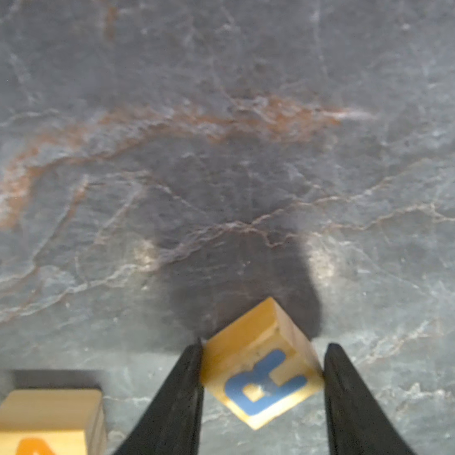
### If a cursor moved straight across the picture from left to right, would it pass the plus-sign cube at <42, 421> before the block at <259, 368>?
yes

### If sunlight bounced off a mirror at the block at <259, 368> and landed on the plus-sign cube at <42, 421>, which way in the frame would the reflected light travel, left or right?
left

